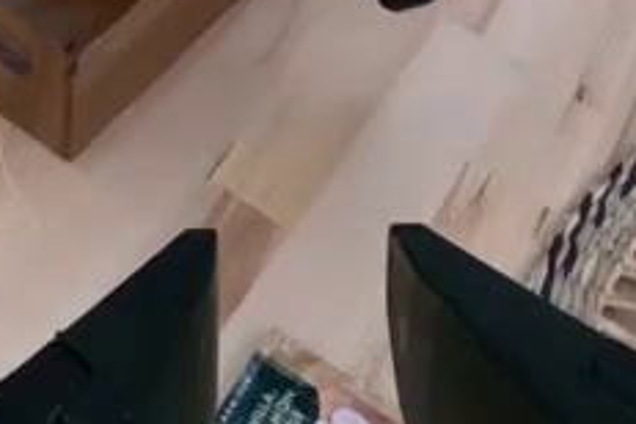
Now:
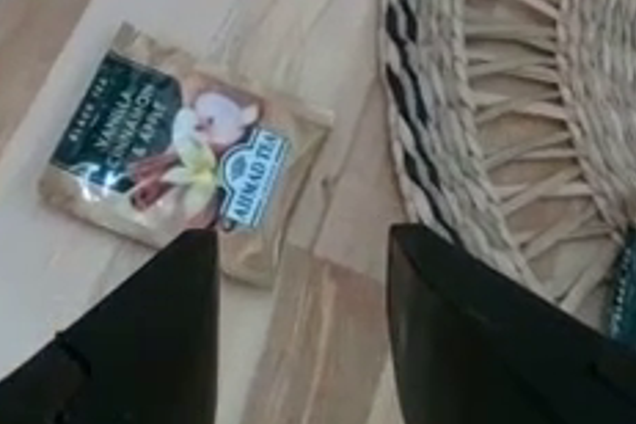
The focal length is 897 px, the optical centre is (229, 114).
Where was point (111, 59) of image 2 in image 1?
[258, 358]
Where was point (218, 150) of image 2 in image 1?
out of view
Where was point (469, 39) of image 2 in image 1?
hidden
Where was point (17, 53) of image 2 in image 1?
hidden
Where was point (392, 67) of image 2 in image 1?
hidden
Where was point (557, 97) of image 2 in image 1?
out of view
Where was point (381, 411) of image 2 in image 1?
out of view
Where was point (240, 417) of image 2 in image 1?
out of view
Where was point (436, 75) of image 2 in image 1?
out of view
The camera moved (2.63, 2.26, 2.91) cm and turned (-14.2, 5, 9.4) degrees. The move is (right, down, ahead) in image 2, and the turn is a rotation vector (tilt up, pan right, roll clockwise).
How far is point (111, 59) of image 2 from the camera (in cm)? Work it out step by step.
Same point in image 1: (258, 358)
Lens distortion: small
Without the rotation = (258, 358) rotated by (14.2, -5, -9.4) degrees = (200, 129)
Disparity in x = 200 − 111 = 89 px
Pixels from centre = 200 − 229 = -29 px
Depth = (focal length × move right − pixels from centre × move ahead) ÷ disparity = (897 × 2.63 − (-29) × 2.91) ÷ 89 = (2359.11 − (-84.39)) ÷ 89 = 2443.5 ÷ 89 = 27.5 cm
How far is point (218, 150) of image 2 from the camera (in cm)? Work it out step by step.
Same point in image 1: out of view, so can't triangulate
Depth ≈ 26.6 cm
